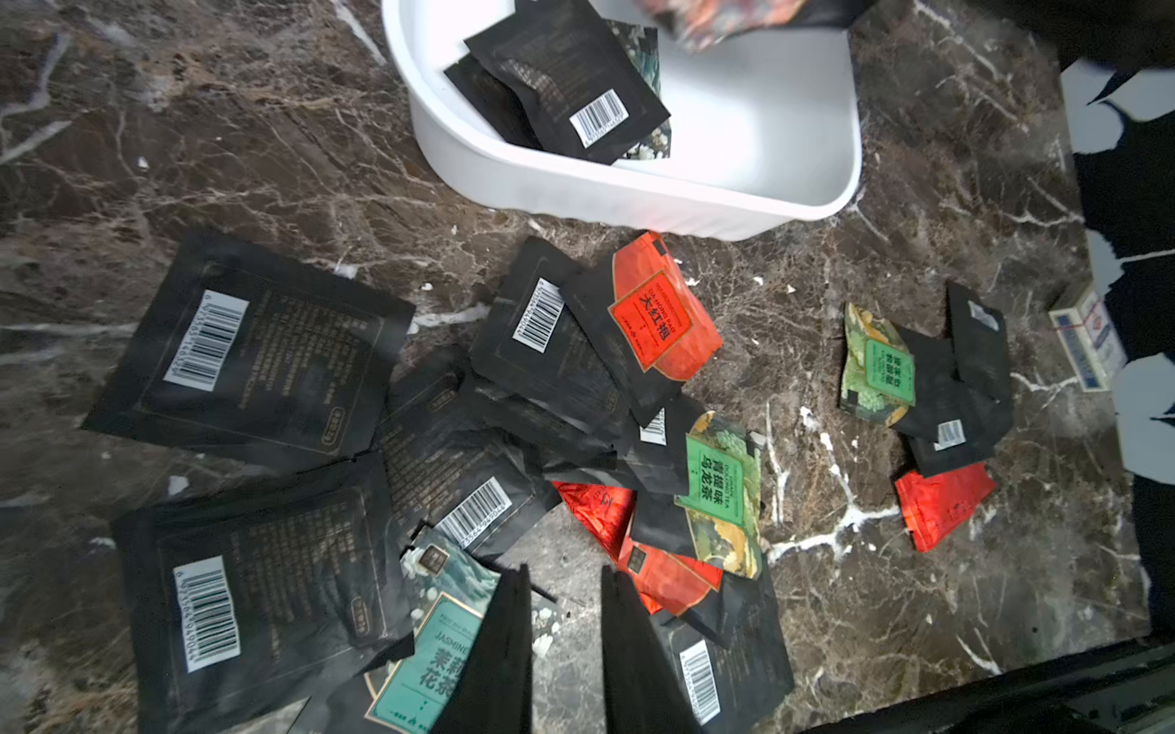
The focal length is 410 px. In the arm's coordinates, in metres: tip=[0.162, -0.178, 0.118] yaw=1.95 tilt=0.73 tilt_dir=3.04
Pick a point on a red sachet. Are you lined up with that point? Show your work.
Red sachet: pixel (940, 500)
Going straight down, the gripper lands at: (489, 509)
Gap right in the picture ≈ 0.331 m
Gap up in the picture ≈ -0.015 m, after correcting for the viewing angle (in raw pixels, the point is above the landing spot)
Picture right, in the arm's axes = (cos(yaw), sin(yaw)) = (cos(1.95), sin(1.95)) = (-0.370, 0.929)
Picture up, in the arm's axes = (-sin(yaw), cos(yaw)) = (-0.929, -0.370)
Move = gap right * picture right + gap up * picture up = 0.331 * (-0.370, 0.929) + (-0.015) * (-0.929, -0.370) = (-0.109, 0.313) m
New position = tip + move = (0.162, -0.178) + (-0.109, 0.313) = (0.053, 0.135) m
Distance to move = sqrt((-0.109)^2 + 0.313^2) = 0.331 m
Lined up (within 0.02 m)? 0.331 >= 0.02, so no
